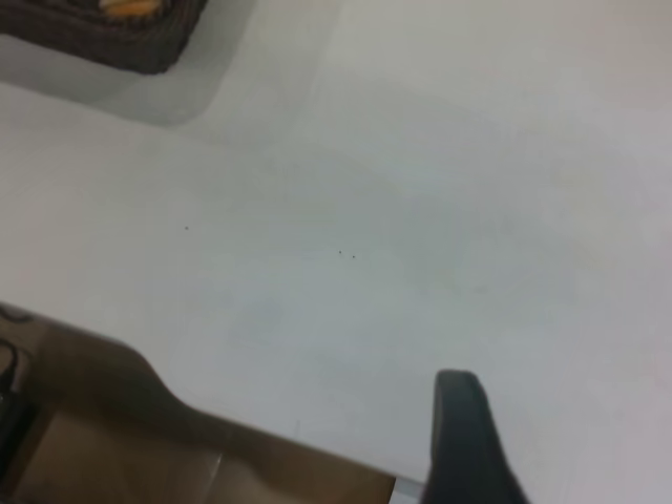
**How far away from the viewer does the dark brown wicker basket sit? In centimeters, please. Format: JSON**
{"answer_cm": 41.5}

